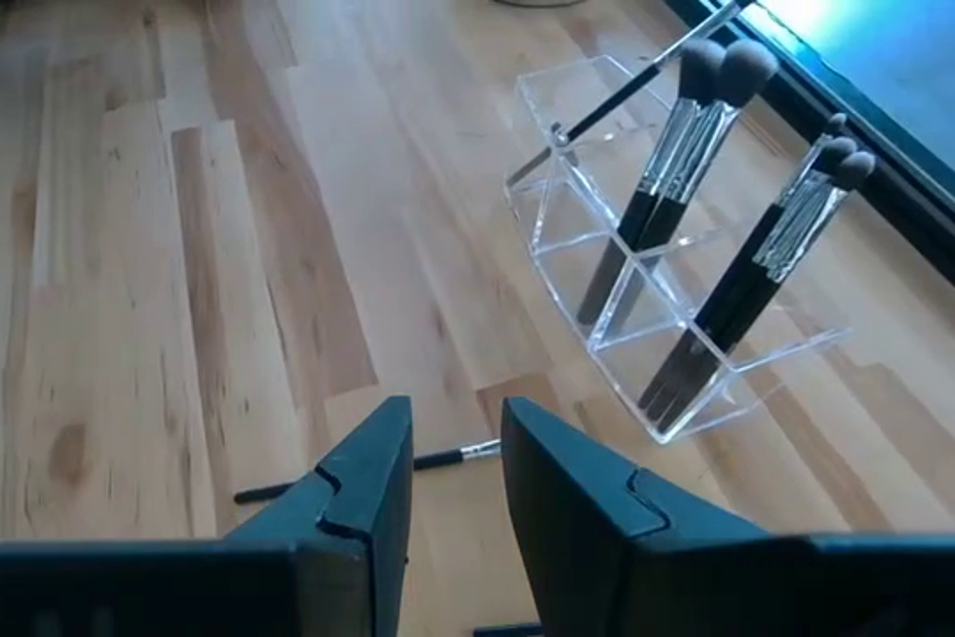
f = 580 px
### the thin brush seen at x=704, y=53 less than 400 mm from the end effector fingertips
Yes.

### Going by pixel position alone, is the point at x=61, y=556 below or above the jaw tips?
Below.

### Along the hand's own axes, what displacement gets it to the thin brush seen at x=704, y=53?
Right 118 mm, up 77 mm and forward 180 mm.

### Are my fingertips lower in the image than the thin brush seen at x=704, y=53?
Yes.

